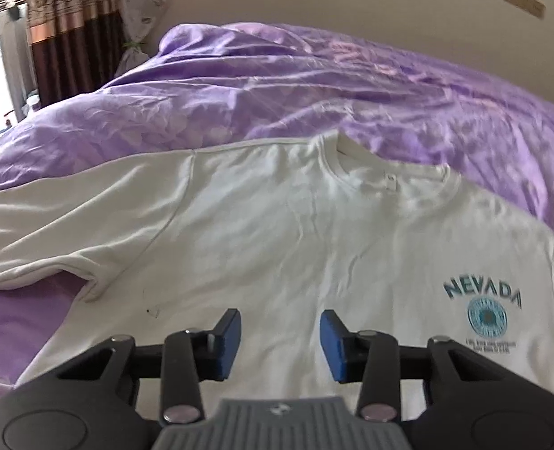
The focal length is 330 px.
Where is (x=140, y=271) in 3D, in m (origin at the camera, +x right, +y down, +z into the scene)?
(-0.115, 0.039, 0.268)

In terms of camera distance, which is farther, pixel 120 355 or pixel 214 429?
pixel 120 355

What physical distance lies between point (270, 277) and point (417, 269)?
0.142 meters

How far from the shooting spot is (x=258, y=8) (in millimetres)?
1518

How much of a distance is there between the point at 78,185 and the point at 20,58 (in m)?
1.773

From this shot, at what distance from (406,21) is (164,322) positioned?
175.0cm

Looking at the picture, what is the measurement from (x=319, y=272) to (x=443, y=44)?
5.500 ft

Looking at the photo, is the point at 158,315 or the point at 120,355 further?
the point at 158,315

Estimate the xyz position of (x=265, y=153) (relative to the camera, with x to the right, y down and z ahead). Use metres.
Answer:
(-0.014, -0.089, 0.412)

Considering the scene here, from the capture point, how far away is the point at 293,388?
211 mm

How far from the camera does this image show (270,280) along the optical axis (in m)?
0.281

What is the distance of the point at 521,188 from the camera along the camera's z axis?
1.376ft

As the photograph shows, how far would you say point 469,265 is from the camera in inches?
12.32

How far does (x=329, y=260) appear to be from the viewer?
0.304 meters

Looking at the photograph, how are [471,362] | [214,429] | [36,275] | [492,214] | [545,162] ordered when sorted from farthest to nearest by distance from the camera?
[545,162], [492,214], [36,275], [471,362], [214,429]

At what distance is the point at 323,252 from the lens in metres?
0.308

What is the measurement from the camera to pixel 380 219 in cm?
34.4

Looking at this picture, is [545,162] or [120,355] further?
[545,162]

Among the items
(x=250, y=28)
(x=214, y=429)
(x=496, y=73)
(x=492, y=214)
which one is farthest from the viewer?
(x=496, y=73)

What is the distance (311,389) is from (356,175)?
262 millimetres

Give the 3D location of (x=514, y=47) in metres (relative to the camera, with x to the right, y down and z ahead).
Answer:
(1.237, -0.948, 1.254)

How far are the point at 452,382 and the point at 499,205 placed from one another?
1.380ft

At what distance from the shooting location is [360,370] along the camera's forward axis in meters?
0.089
